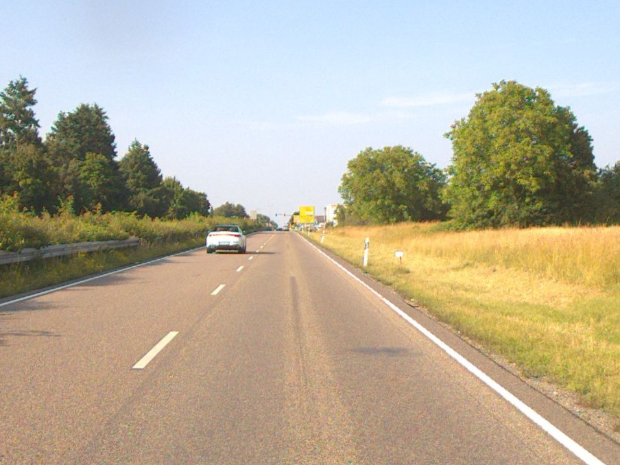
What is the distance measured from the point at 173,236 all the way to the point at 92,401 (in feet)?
174

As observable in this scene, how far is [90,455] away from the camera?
7.38 meters

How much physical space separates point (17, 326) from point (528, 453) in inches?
421

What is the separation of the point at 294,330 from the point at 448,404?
6805mm

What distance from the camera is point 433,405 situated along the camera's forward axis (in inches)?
380

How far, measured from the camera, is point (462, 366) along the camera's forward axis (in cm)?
1228

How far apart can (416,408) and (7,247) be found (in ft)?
58.6

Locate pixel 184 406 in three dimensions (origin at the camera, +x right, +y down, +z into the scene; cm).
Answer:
(-105, 139, 932)

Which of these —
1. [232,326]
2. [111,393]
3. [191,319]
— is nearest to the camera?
[111,393]

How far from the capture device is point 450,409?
9463mm

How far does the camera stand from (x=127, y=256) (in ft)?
137

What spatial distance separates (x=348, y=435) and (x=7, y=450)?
7.94ft

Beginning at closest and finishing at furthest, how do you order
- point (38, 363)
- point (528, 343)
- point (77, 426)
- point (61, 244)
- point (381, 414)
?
point (77, 426) → point (381, 414) → point (38, 363) → point (528, 343) → point (61, 244)

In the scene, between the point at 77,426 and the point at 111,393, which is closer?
the point at 77,426

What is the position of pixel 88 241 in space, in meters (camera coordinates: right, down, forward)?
(-7.29, 0.26, 36.55)

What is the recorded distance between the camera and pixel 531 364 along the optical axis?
1295 centimetres

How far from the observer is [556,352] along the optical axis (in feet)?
45.9

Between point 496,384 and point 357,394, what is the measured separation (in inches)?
63.9

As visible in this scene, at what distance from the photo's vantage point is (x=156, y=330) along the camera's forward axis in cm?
1576

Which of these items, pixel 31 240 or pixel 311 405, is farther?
pixel 31 240

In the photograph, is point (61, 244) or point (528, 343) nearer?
point (528, 343)

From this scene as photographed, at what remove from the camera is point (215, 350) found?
1343cm

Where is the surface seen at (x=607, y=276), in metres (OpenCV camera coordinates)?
(6.60, 0.92, 24.51)
